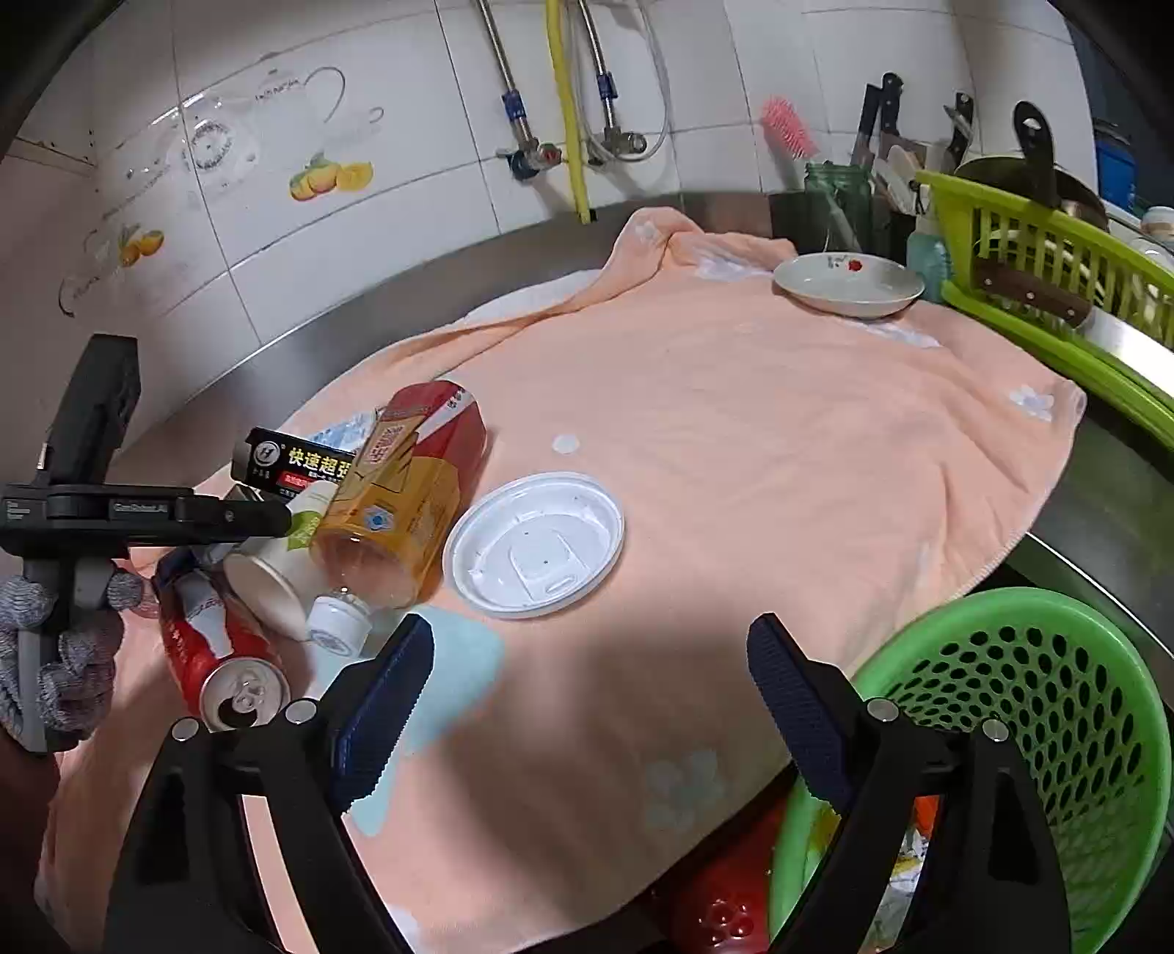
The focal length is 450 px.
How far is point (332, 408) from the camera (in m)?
0.425
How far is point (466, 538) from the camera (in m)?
0.242
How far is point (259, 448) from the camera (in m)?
0.265
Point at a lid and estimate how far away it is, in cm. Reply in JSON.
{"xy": [536, 543], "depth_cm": 23.5}
